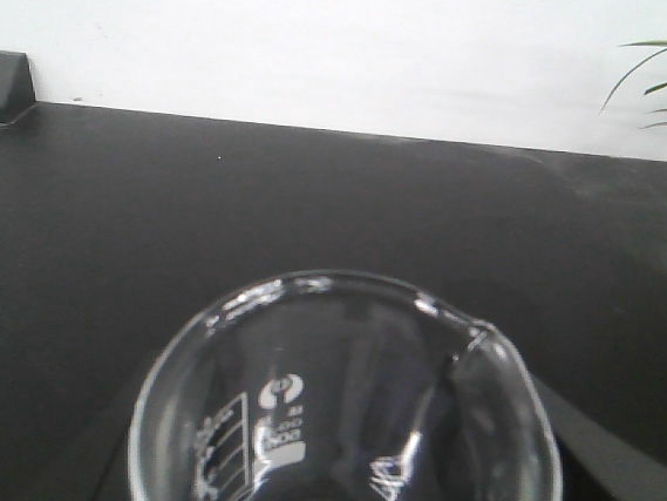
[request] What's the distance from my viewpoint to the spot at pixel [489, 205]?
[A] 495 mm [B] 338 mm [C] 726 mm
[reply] [C]
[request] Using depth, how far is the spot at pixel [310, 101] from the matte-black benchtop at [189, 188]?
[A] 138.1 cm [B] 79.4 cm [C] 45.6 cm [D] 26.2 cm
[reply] [D]
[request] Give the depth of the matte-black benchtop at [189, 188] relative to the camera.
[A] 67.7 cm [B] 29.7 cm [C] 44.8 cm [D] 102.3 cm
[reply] [A]
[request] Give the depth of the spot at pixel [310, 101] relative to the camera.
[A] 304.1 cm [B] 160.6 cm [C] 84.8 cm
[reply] [C]
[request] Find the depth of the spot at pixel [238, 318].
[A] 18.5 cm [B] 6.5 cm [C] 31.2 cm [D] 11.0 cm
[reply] [D]
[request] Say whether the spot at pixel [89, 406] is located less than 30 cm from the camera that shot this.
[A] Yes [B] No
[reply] [B]
